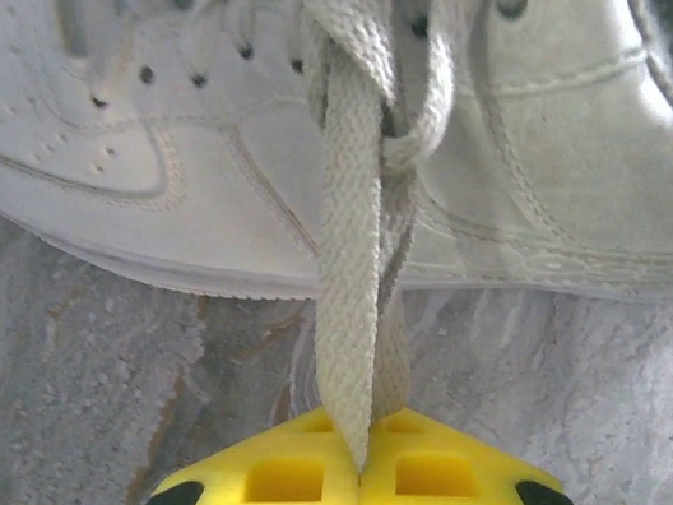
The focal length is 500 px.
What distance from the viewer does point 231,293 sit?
0.516 ft

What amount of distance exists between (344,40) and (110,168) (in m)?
0.08

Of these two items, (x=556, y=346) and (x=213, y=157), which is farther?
(x=556, y=346)

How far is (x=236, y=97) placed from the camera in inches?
4.04

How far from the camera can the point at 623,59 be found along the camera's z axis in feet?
0.20

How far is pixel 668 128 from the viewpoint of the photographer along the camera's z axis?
0.07m

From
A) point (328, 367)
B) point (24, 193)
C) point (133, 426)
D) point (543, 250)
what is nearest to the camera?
point (328, 367)

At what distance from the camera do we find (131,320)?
17.3cm

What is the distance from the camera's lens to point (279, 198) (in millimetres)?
113

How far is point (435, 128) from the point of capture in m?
0.07

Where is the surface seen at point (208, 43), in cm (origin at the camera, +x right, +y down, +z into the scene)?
(-2.5, -4.1, 9.9)

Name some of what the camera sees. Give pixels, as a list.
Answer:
- lace (349,322)

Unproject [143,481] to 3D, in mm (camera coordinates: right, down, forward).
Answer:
(-64, 76, 167)

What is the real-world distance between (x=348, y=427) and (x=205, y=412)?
4.34 inches

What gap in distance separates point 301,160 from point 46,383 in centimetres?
13.3

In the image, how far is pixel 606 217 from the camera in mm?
79

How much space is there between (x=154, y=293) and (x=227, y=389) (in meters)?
0.04

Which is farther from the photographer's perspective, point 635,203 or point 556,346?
point 556,346
